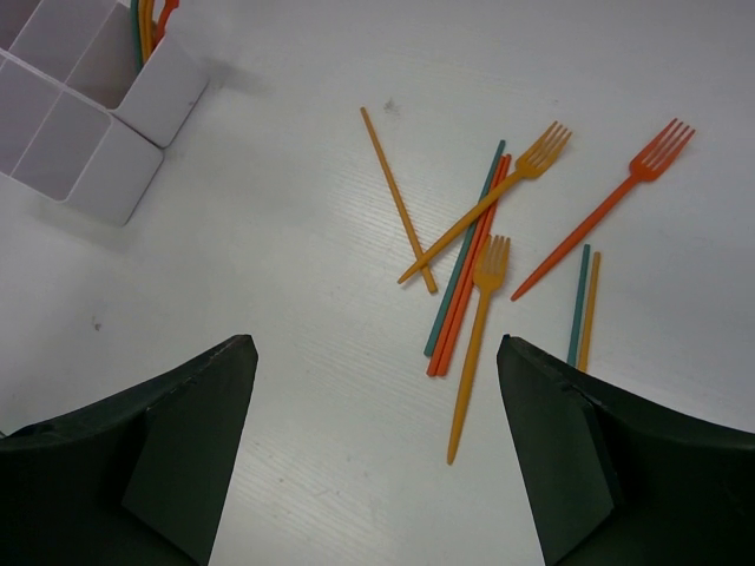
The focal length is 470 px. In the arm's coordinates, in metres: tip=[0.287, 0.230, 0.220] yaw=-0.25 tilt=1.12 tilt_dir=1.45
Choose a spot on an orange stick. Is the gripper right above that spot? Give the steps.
Orange stick: pixel (446, 341)
Where the gripper would land: (453, 377)
Error right in the image ≈ -0.004 m
Error up in the image ≈ 0.027 m
Image right, in the arm's axes = (cos(yaw), sin(yaw)) = (cos(-0.25), sin(-0.25)) = (0.969, -0.247)
Image up, in the arm's axes = (-sin(yaw), cos(yaw)) = (0.247, 0.969)
Move = error right × image right + error up × image up = -0.004 × (0.969, -0.247) + 0.027 × (0.247, 0.969) = (0.003, 0.027) m
Goal = tip + move = (0.287, 0.230) + (0.003, 0.027) = (0.290, 0.257) m
Distance to move = √(0.003² + 0.027²) = 0.027 m
Lined up (within 0.02 m)? 0.027 ≥ 0.02, so no
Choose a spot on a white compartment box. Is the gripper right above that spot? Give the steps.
White compartment box: pixel (64, 146)
Where the gripper would land: (453, 377)
Error right in the image ≈ -0.346 m
Error up in the image ≈ 0.215 m
Image right, in the arm's axes = (cos(yaw), sin(yaw)) = (cos(-0.25), sin(-0.25)) = (0.969, -0.247)
Image up, in the arm's axes = (-sin(yaw), cos(yaw)) = (0.247, 0.969)
Move = error right × image right + error up × image up = -0.346 × (0.969, -0.247) + 0.215 × (0.247, 0.969) = (-0.282, 0.294) m
Goal = tip + move = (0.287, 0.230) + (-0.282, 0.294) = (0.005, 0.524) m
Distance to move = √((-0.282)² + 0.294²) = 0.407 m
Lined up (within 0.02 m)? 0.407 ≥ 0.02, so no
